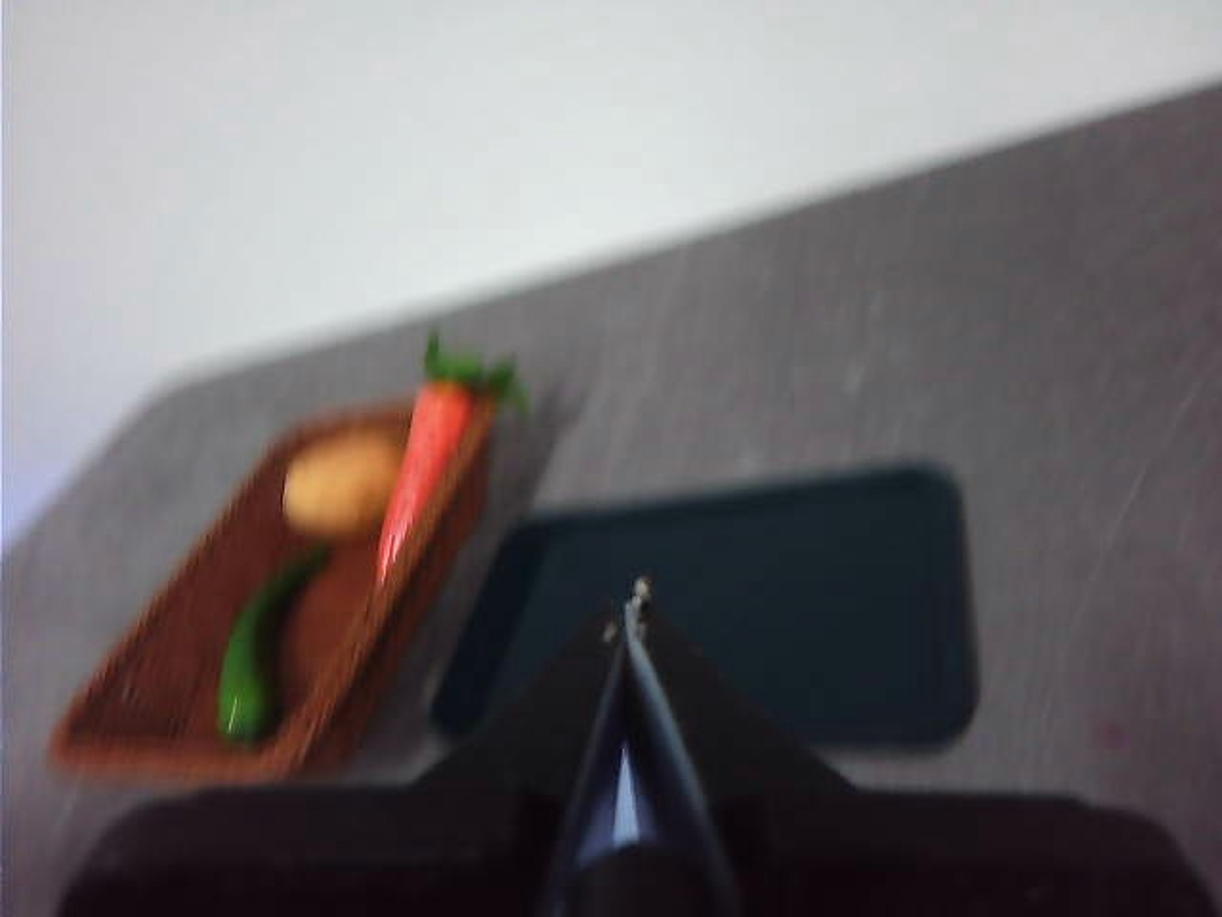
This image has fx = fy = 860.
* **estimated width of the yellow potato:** 2.8 in.
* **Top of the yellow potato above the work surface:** 2.9 in.
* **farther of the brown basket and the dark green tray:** The brown basket.
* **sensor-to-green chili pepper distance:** 18.6 in.
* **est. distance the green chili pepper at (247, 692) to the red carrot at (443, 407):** 7.7 in.
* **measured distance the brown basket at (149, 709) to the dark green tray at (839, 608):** 15.3 in.
